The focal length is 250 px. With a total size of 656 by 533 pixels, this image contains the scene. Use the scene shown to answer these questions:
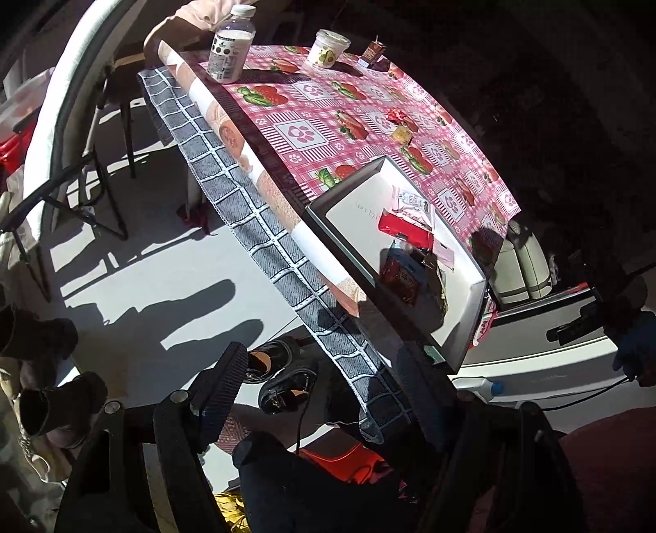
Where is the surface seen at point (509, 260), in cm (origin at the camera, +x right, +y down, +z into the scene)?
(94.3, -9.4, 101.9)

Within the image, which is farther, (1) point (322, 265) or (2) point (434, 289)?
(2) point (434, 289)

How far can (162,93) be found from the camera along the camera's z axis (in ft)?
0.87

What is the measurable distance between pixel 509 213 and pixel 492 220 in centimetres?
17.6

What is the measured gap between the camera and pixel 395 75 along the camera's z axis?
0.67m

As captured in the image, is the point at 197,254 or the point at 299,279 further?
the point at 197,254

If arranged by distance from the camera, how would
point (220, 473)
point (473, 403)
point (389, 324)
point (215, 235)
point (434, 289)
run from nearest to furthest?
point (473, 403), point (389, 324), point (434, 289), point (220, 473), point (215, 235)

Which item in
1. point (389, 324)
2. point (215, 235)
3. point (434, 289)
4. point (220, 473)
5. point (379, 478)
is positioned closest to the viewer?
point (389, 324)

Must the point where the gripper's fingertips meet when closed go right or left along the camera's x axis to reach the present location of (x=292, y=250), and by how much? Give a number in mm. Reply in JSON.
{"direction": "left", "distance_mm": 34}

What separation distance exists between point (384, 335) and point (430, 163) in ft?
1.56

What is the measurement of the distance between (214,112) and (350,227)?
22.8cm

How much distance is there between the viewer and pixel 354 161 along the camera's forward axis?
383mm

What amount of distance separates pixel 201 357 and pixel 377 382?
1.919 ft

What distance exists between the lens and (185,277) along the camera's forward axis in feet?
2.35

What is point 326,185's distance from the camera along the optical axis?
0.34 m

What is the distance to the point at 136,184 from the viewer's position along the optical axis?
0.71 meters

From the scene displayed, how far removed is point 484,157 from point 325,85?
55.9cm

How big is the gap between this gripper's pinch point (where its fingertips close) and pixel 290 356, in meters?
0.49

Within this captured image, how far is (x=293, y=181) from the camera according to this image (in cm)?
31.5

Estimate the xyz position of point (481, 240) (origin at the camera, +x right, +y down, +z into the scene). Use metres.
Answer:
(0.372, -0.092, 0.504)

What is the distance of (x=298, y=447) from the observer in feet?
2.19

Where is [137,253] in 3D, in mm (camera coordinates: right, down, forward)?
(-605, -84, 665)

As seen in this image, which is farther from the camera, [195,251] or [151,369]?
[195,251]

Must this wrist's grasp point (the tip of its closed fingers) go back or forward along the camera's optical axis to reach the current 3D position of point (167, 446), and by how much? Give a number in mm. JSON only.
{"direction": "back", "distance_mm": 81}

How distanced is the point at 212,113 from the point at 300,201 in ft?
0.53

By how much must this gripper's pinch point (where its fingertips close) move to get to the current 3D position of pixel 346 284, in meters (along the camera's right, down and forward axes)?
(0.021, -0.030, 0.096)

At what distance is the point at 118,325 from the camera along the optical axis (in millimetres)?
577
